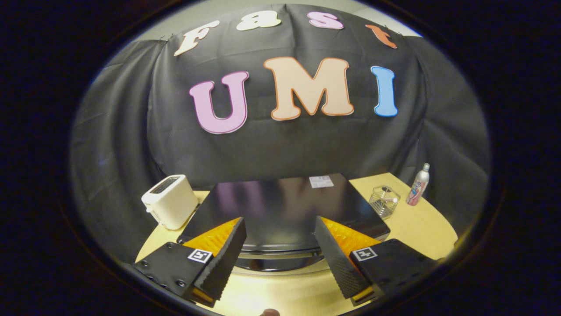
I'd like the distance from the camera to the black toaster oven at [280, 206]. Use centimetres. Roughly 24.4 centimetres.
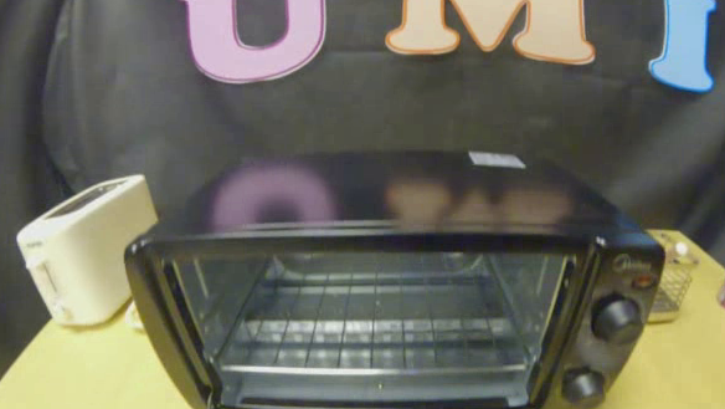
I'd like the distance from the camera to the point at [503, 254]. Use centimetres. Roughly 21.0 centimetres.
